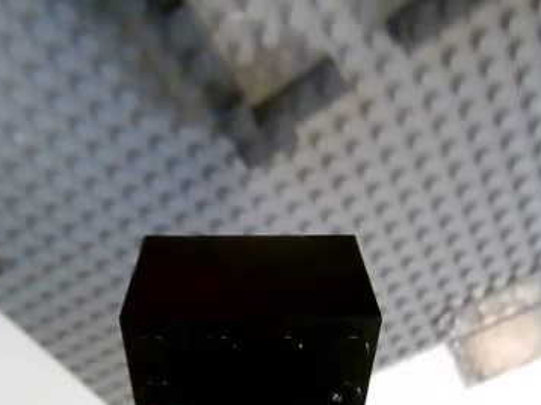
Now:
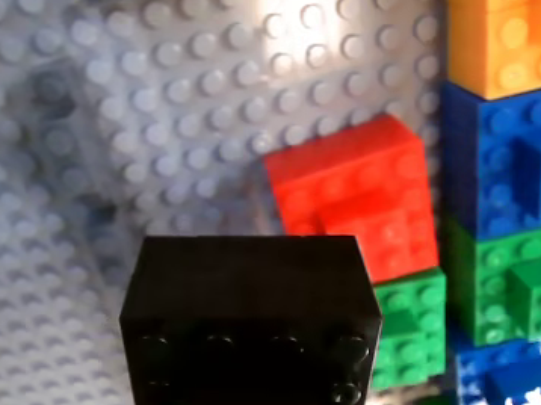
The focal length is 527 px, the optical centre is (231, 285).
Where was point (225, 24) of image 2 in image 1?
out of view
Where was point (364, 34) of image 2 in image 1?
out of view
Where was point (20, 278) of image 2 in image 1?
out of view
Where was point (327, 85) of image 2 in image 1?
out of view
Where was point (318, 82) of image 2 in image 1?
out of view
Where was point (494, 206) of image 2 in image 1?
out of view
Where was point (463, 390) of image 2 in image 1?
out of view
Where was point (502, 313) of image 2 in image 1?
out of view
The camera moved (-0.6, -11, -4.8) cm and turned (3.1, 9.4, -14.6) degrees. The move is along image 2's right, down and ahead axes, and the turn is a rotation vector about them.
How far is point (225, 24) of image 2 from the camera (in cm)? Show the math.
Same point in image 1: out of view, so can't triangulate
Estimated depth ≈ 10.6 cm
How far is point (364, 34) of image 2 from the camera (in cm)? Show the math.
Same point in image 1: out of view, so can't triangulate
Estimated depth ≈ 10.9 cm
